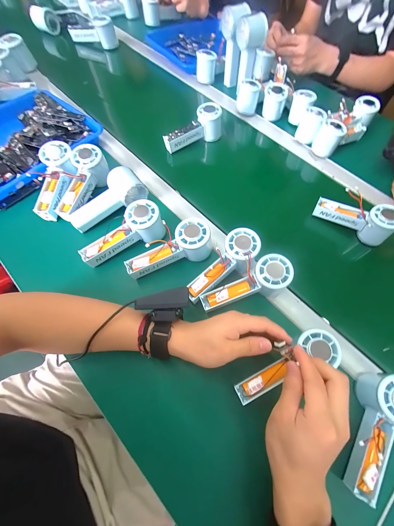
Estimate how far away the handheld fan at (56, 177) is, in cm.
40.8
